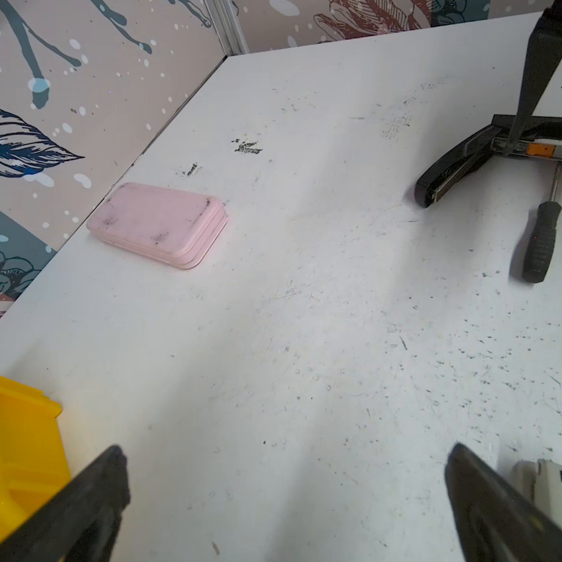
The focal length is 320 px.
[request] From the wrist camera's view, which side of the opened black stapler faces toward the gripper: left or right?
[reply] Left.
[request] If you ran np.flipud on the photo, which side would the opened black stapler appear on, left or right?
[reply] Right.
